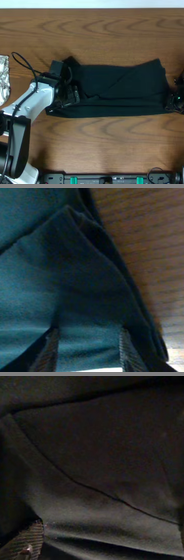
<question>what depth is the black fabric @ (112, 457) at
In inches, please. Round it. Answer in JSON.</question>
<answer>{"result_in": 3}</answer>
